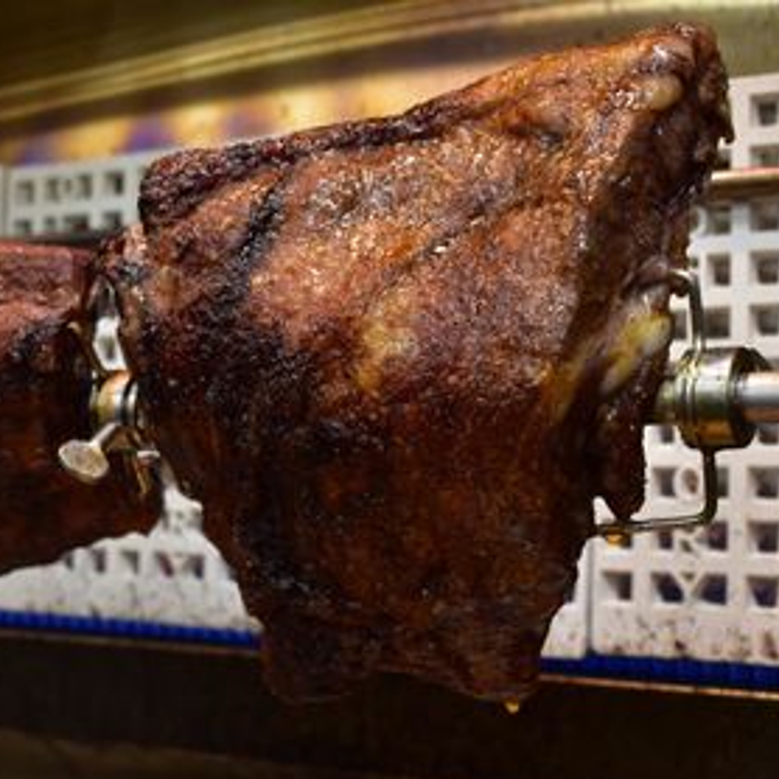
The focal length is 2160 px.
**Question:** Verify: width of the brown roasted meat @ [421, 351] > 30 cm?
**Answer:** no

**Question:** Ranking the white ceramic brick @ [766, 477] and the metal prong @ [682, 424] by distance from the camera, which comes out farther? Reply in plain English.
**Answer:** Between the white ceramic brick @ [766, 477] and the metal prong @ [682, 424], the object deeper in the scene is the white ceramic brick.

